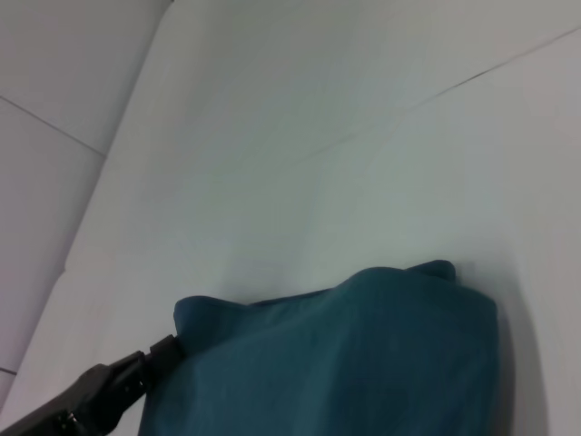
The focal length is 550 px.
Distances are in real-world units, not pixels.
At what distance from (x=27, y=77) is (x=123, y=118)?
6.40 inches

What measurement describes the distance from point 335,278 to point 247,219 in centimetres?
15.2

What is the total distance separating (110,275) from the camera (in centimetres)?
69.3

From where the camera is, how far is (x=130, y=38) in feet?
3.506

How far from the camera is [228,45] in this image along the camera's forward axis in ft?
2.469

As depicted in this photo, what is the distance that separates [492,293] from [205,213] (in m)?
0.351

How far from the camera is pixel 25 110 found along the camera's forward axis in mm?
907

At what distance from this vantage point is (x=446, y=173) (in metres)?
0.343

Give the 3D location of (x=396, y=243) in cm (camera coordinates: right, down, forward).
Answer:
(6.4, 1.5, 34.7)

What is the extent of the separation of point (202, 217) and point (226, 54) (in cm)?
28.2

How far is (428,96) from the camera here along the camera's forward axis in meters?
0.390

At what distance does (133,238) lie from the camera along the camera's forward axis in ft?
2.268

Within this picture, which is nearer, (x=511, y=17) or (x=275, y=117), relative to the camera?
(x=511, y=17)

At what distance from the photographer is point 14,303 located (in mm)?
838

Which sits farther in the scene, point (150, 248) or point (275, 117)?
point (150, 248)

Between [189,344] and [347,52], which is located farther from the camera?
[347,52]

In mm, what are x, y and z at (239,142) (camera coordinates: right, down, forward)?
(-60, -84, 588)

